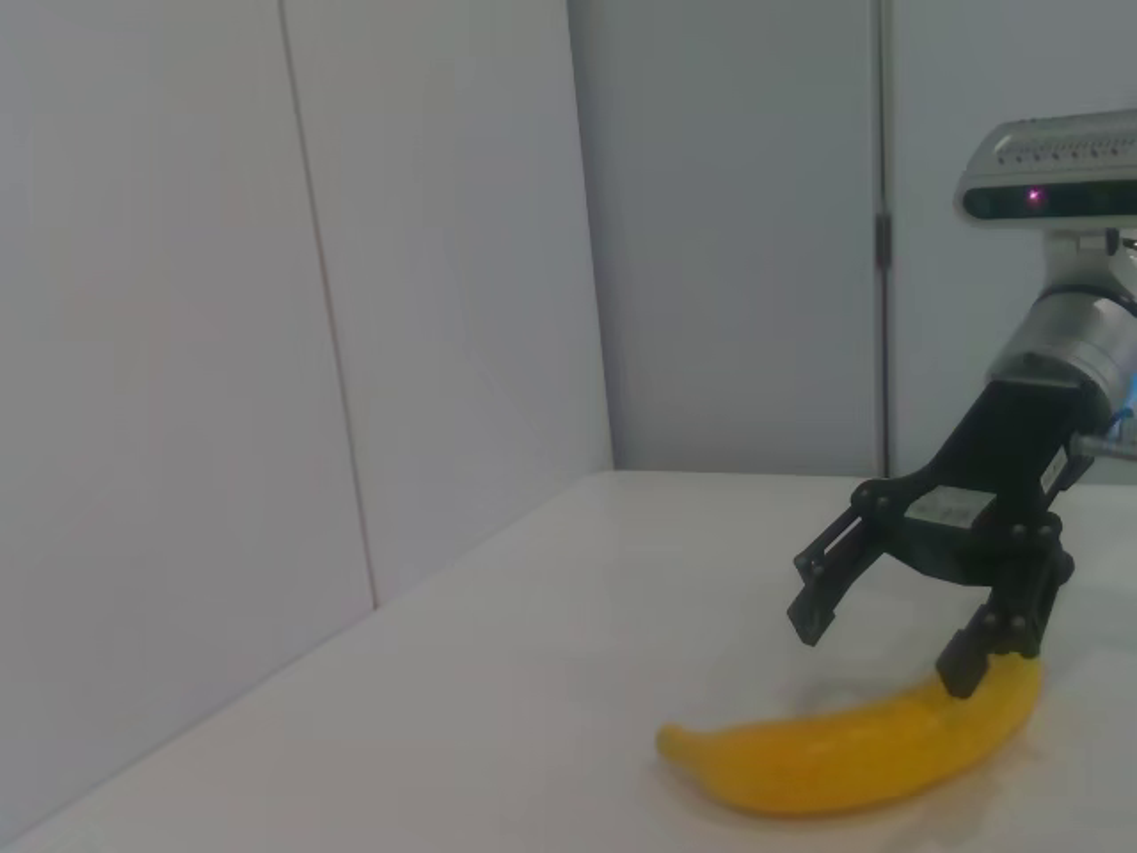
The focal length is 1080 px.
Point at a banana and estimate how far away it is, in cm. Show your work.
Location: (874, 754)
Opposite edges: (695, 781), (1031, 709)
Size in the image = sqrt((1031 - 695)**2 + (781 - 709)**2) = 344 px
Actual size ~ 14.8 cm
Depth = focal length * actual size / size in the image = 1080 * 14.8 / 344 = 46.5 cm
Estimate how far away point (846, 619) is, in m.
0.61
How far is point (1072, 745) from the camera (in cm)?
45.8
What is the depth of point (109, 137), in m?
0.51
